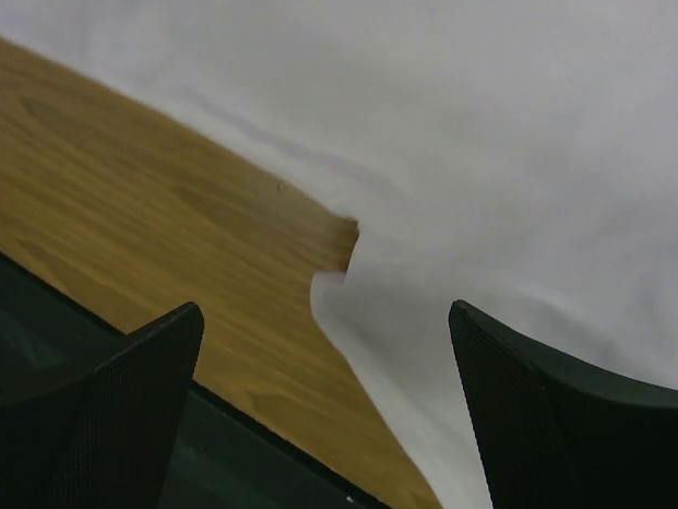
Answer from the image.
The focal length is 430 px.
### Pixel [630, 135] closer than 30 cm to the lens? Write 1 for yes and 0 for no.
1

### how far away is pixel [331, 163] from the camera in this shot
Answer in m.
0.198 m

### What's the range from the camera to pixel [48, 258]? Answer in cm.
28.0 cm

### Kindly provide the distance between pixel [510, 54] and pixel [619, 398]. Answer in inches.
5.5 in

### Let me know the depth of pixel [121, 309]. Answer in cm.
27.0 cm

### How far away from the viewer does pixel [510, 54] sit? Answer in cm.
16.2 cm

